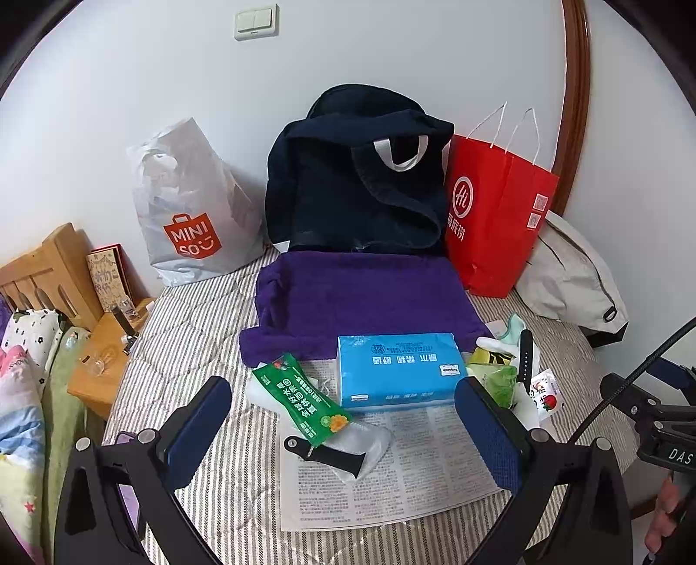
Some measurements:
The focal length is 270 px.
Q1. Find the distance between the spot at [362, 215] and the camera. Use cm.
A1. About 54.1 centimeters

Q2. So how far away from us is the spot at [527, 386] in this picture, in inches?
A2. About 11.6 inches

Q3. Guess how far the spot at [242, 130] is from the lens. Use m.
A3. About 0.453 meters

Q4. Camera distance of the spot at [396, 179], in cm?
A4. About 46.9 centimeters

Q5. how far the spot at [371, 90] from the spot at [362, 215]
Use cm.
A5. About 27.4 centimeters

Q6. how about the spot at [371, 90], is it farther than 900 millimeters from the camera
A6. No

